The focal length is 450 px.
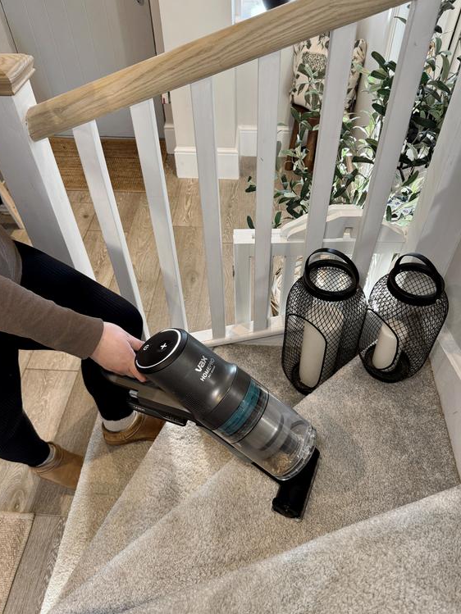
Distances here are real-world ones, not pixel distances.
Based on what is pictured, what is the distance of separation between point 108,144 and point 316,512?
303 cm

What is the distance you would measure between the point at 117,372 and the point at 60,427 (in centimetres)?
90

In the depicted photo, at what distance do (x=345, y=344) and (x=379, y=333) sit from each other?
0.13m

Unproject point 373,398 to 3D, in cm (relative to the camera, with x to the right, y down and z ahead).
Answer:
(36, 23, 112)

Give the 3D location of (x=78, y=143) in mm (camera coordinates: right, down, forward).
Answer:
(-342, -368, 1009)

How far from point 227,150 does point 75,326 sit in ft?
7.33

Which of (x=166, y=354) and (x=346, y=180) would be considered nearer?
(x=166, y=354)

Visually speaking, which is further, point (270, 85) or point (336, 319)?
point (336, 319)

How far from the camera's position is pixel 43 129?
95 centimetres

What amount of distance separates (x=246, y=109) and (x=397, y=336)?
7.37 ft

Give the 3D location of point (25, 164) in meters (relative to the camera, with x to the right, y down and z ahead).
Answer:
(-0.46, -0.32, 1.01)

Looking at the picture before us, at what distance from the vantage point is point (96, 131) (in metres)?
1.00

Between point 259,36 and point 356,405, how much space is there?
0.83 meters

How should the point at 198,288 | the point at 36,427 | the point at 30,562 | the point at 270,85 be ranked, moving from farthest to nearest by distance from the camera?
1. the point at 198,288
2. the point at 36,427
3. the point at 30,562
4. the point at 270,85

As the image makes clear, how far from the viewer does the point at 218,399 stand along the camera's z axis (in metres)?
0.78

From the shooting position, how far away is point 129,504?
1111 millimetres

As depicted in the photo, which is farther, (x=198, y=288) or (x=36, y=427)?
(x=198, y=288)

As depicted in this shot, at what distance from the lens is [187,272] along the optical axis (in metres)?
2.29

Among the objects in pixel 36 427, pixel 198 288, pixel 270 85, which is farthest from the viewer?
pixel 198 288

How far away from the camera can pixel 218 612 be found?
2.18ft

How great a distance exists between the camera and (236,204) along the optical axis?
8.96 feet

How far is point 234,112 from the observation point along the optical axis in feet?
8.64

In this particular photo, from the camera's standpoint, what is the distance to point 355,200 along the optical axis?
5.03 ft
